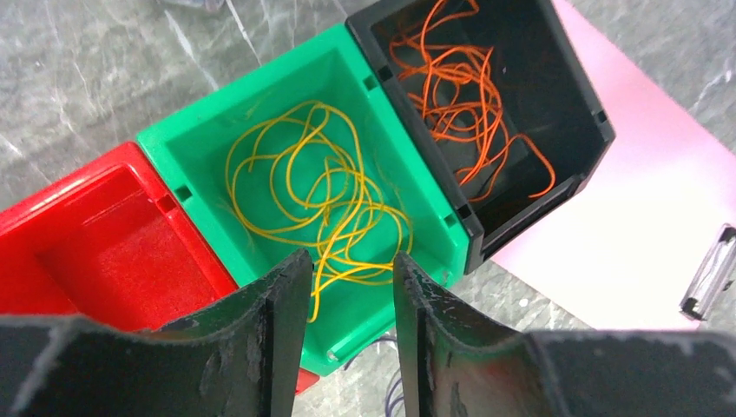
Would the horizontal pixel coordinate of the centre be larger than that of the black bin near (553,112)?
A. yes
B. no

B.

Does moving the black bin near (553,112) to the image centre require decreasing its x-coordinate?
A. no
B. yes

B.

